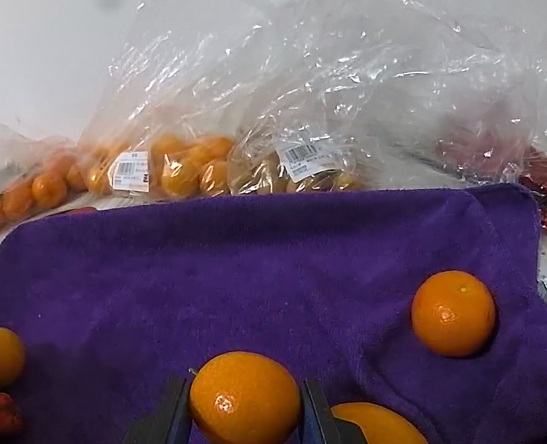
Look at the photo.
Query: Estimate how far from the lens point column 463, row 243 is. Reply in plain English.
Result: I'd say 7.4 in.
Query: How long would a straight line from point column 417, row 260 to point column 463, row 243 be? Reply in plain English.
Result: Close to 1.1 in.
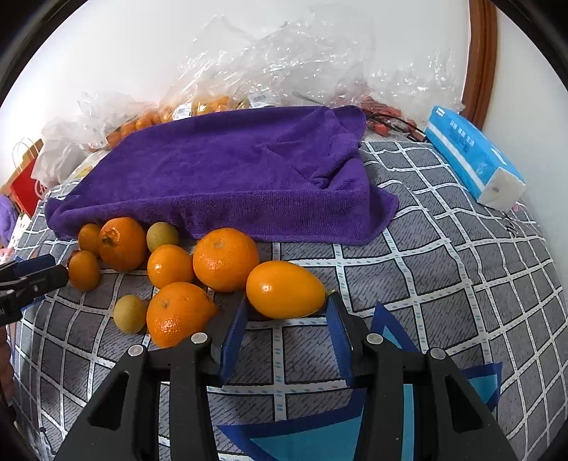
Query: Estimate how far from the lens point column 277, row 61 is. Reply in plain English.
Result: I'd say 10.5 in.
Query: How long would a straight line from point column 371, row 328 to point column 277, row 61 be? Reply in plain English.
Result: Close to 15.1 in.
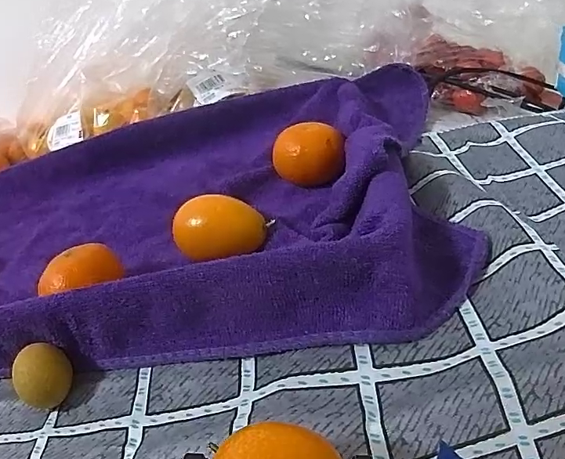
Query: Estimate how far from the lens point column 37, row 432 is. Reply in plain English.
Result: I'd say 6.4 in.
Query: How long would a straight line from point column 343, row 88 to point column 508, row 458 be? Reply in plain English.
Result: Close to 9.9 in.
